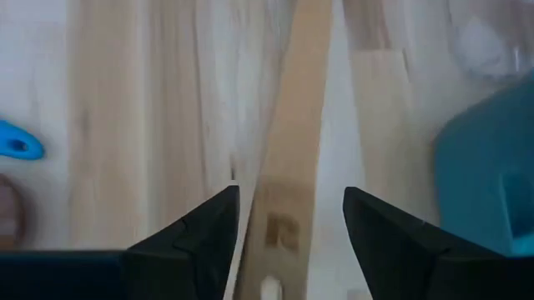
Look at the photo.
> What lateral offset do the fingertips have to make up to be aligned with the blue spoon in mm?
left: 147
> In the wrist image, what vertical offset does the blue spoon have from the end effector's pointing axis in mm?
up: 6
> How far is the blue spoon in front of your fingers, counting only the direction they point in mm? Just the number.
44
